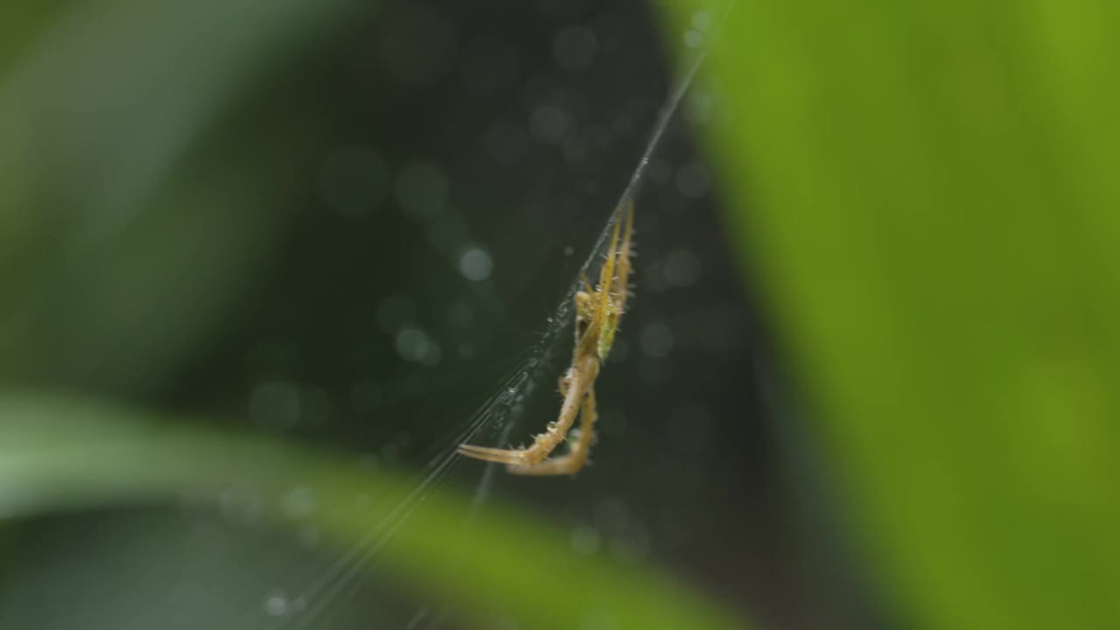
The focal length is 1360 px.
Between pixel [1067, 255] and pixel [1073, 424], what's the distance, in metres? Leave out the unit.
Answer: 0.01
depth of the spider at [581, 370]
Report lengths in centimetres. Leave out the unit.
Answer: 9
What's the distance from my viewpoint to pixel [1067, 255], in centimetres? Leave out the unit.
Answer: 8
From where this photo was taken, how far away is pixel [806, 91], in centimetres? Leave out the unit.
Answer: 8
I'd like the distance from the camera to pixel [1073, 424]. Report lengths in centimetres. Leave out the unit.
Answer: 8
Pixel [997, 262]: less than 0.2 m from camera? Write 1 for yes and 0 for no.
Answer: 1
